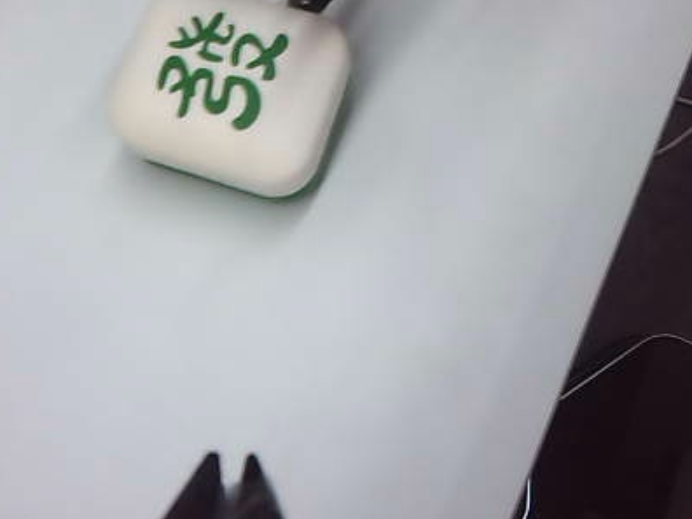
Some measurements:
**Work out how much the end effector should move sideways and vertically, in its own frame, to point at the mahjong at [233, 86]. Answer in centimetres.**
2.6 centimetres to the left, 6.5 centimetres down

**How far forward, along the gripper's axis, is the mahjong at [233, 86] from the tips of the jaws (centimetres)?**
27.2 centimetres

